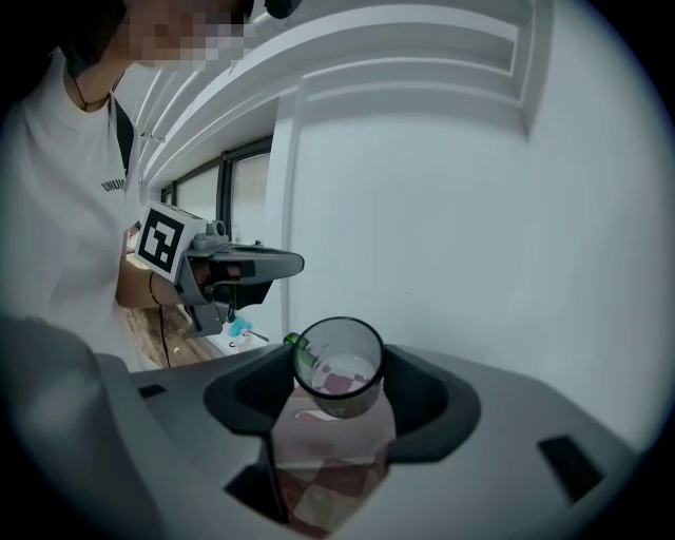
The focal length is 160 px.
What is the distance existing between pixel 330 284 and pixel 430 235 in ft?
1.375

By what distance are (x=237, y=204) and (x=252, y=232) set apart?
0.299m

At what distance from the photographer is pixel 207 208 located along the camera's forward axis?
1258 millimetres

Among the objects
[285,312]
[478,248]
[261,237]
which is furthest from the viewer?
[261,237]

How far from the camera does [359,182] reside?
526 millimetres

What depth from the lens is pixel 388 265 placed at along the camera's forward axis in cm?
55.0

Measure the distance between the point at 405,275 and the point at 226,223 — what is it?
1.375 metres

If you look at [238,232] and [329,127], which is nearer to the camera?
[329,127]

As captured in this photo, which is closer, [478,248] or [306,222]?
[478,248]

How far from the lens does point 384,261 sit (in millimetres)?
553

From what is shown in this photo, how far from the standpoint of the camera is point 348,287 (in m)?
0.627

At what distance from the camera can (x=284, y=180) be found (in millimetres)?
585

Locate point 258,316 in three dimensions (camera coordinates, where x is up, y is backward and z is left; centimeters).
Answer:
(-37.6, -113.1, 62.2)

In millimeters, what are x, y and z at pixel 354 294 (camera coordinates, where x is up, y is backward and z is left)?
(-104, -623, -63)

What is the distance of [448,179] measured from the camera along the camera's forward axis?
412mm

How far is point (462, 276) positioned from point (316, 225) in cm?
56.9

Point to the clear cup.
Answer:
[343, 381]

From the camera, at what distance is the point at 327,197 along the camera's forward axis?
584 mm
